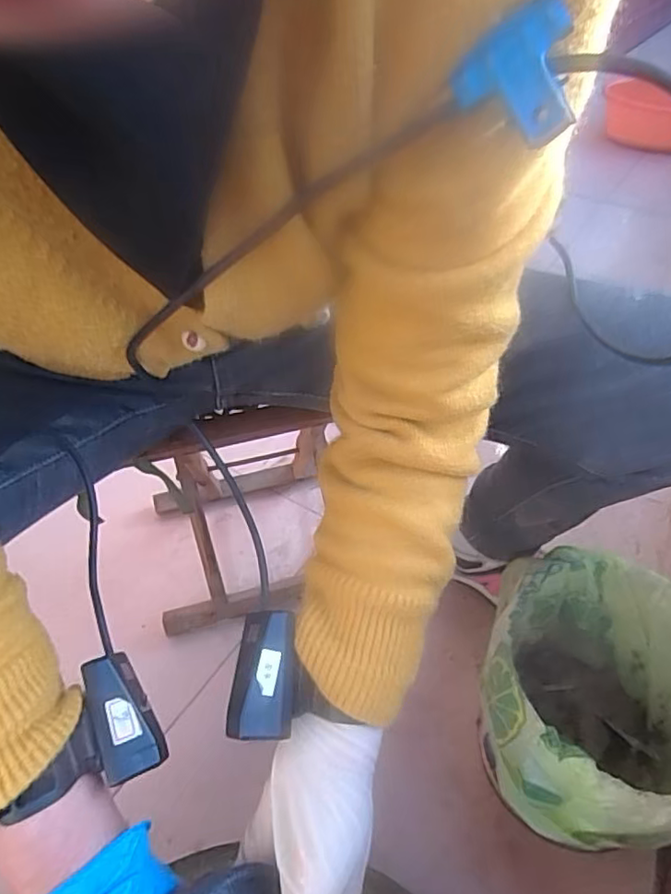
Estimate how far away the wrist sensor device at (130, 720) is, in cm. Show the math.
Opposite edges: (95, 658), (140, 775)
True size ≈ 7.3 cm
Size in the image = √((140 - 95)² + (775 - 658)²) = 125 px
Focal length ≈ 580 px
Distance from the camera = focal length · true size / size in the image = 580 · 7.3 / 125 = 33.9 cm
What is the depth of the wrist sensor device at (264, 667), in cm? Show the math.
Opposite edges: (265, 610), (258, 741)
True size ≈ 7.5 cm
Size in the image = √((265 - 258)² + (741 - 610)²) = 131 px
Distance from the camera = focal length · true size / size in the image = 580 · 7.5 / 131 = 33.2 cm
